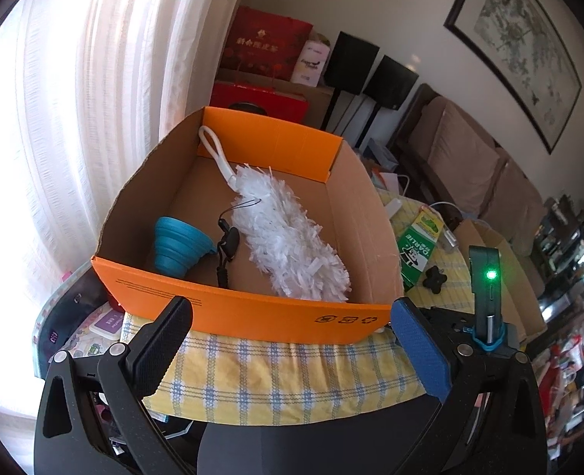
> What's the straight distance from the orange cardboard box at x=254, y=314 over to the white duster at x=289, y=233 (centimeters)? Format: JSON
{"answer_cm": 9.4}
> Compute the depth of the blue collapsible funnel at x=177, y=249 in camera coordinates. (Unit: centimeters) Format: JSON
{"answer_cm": 20.1}
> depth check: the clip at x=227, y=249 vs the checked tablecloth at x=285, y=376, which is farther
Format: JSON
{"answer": "clip"}
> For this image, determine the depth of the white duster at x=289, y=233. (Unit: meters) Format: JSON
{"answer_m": 0.228}
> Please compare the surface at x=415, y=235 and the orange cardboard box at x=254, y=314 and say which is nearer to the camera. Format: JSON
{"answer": "orange cardboard box at x=254, y=314"}
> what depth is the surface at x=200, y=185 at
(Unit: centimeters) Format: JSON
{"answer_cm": 32.3}
